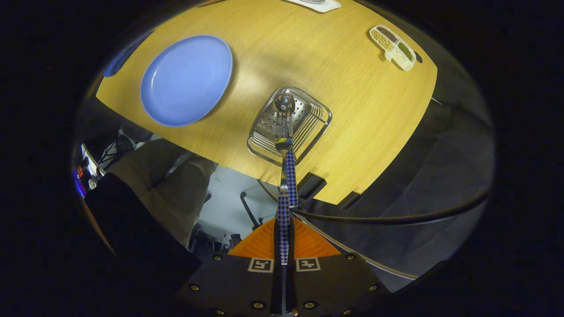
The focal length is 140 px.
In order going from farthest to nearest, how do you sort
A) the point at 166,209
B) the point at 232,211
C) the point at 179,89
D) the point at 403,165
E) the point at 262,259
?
the point at 232,211 > the point at 403,165 > the point at 166,209 > the point at 179,89 > the point at 262,259

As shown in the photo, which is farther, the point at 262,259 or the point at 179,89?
the point at 179,89

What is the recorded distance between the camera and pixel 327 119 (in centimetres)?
25.9

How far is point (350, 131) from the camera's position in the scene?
0.282 meters

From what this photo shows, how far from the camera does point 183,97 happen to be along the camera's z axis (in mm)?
190

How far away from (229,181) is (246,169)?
89.0 cm

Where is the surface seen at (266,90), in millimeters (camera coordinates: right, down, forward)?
(-33, -146, 219)

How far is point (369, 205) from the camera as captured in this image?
0.648 m

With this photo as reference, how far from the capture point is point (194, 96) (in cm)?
19.5

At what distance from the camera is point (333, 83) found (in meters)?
0.217

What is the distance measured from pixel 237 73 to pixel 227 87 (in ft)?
0.117

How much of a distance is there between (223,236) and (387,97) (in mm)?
1946

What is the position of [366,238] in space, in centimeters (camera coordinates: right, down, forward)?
(45.5, 48.0, 61.2)

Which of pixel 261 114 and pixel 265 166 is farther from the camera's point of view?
pixel 265 166

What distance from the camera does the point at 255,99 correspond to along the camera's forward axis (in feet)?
0.740

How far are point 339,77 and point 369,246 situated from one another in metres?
0.865

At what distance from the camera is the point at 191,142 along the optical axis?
0.843ft

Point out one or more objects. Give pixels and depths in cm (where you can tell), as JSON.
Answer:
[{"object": "table", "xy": [352, 110], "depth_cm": 25.2}, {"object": "wire cutlery holder", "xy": [308, 127]}, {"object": "blue plate", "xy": [185, 79], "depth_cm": 16.8}, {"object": "spoon", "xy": [285, 132]}]
